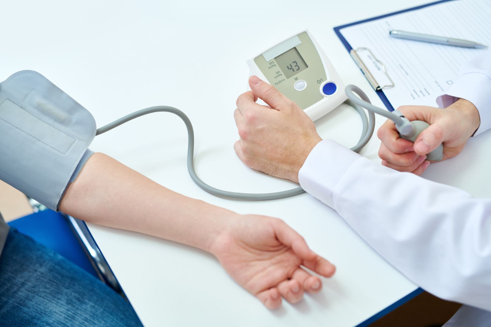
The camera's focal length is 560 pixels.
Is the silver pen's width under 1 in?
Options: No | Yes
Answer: Yes
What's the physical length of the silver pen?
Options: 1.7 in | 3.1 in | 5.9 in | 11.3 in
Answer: 5.9 in
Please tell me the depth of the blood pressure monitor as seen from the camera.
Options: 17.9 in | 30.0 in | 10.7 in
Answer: 30.0 in
